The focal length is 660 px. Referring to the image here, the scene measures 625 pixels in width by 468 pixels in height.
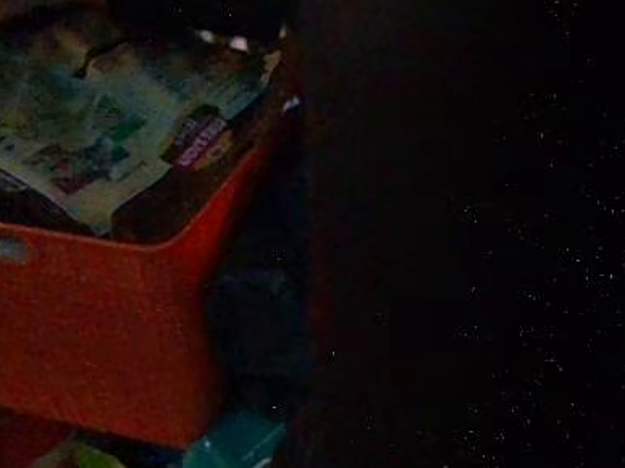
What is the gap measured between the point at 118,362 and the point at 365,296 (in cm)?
39.9

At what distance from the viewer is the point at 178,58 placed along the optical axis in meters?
0.509

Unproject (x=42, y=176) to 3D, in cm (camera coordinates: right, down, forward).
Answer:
(-16.5, -3.4, 43.4)

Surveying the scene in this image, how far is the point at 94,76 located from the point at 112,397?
9.02 inches

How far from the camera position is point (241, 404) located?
462 mm

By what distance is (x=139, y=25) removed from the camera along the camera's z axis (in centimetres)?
55.9

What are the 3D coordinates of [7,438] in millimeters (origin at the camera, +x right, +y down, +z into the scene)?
(-262, 178, 598)

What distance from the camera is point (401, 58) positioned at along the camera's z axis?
47 mm

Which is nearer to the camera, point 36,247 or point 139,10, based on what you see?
point 36,247

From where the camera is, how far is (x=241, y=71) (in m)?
0.499

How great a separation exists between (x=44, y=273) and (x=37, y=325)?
0.188ft

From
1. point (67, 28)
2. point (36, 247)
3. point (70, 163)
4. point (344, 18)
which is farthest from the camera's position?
point (67, 28)

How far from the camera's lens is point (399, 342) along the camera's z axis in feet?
0.158

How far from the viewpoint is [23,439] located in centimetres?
61.2

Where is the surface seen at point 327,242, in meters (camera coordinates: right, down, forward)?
(0.001, 0.001, 0.049)

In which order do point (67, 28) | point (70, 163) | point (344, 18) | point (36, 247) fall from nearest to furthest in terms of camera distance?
point (344, 18) → point (36, 247) → point (70, 163) → point (67, 28)

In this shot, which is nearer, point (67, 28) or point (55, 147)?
point (55, 147)

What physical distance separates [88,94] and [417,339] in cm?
48.5

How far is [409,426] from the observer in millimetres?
49

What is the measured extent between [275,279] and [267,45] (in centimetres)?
22.4

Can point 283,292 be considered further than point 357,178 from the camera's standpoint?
Yes

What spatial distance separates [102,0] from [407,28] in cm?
70.5

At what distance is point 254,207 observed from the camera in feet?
1.354
